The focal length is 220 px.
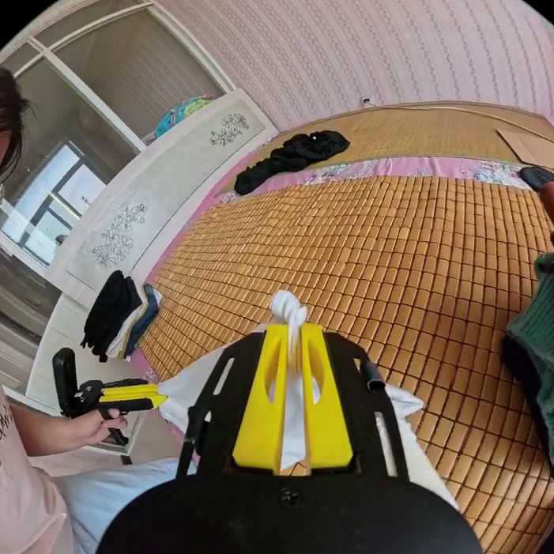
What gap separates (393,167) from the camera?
621 millimetres

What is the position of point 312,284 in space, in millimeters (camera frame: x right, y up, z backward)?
(78, -15, -488)

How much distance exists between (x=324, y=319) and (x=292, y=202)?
496mm

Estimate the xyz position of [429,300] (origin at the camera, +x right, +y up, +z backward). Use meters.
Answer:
(0.259, -0.029, -0.323)

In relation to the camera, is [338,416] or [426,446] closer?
[338,416]

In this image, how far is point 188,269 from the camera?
2.961ft

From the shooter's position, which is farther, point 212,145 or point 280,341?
point 212,145

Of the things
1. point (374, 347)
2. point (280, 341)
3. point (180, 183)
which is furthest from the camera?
point (180, 183)

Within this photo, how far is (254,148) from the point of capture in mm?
1624

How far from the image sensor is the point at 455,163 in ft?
1.64

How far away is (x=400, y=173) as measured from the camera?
0.58 meters

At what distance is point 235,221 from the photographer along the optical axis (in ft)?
3.08

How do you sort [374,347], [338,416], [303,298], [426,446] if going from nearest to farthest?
[338,416], [426,446], [374,347], [303,298]

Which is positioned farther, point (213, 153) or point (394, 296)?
point (213, 153)

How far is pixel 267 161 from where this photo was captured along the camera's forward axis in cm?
106.6

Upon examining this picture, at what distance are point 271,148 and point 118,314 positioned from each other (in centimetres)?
135.8

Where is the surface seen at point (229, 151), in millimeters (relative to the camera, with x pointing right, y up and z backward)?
(-344, 924, -1502)

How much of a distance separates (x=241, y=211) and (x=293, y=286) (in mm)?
582

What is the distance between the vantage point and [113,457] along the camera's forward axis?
40.59 inches

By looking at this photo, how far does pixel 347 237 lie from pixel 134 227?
119.1 cm

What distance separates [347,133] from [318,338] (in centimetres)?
124.4

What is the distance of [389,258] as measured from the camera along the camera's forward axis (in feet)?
1.38

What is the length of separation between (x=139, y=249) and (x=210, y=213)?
0.47 metres
